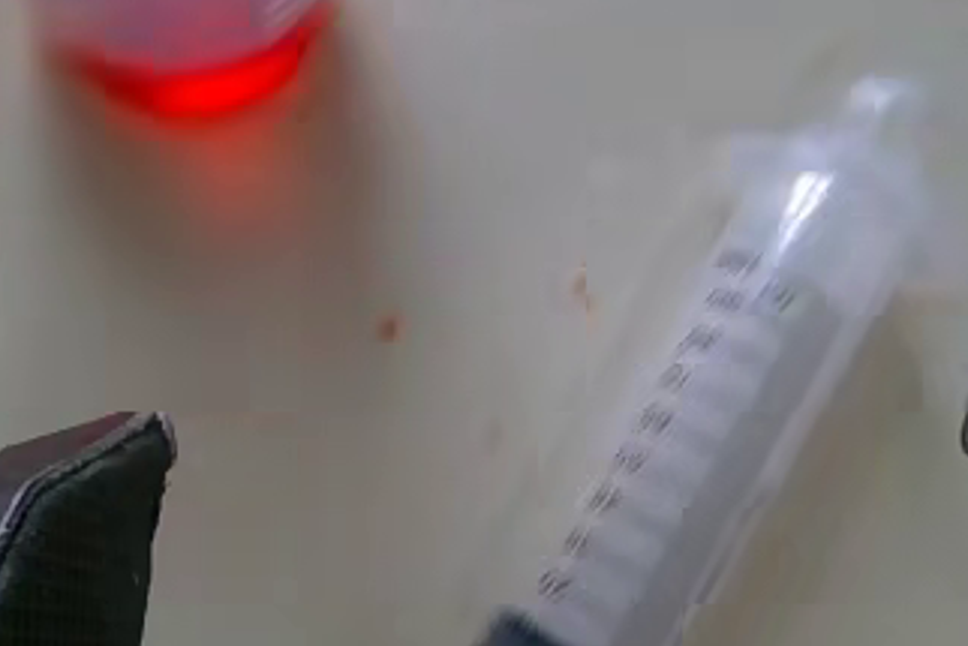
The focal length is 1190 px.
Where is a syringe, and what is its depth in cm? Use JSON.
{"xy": [801, 274], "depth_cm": 26.8}
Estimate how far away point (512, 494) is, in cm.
25.0
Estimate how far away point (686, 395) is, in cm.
25.5
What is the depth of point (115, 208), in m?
0.258
